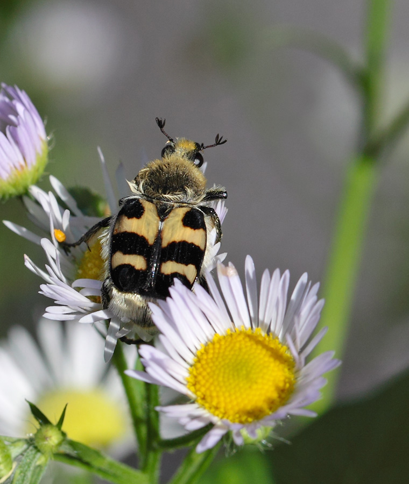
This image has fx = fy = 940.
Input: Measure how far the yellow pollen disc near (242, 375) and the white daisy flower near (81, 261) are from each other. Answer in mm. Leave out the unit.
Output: 14
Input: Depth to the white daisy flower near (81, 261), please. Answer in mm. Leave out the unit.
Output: 61
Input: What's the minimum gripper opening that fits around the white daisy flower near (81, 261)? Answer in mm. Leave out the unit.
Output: 13
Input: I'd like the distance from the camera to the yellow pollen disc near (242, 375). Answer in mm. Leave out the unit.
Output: 54
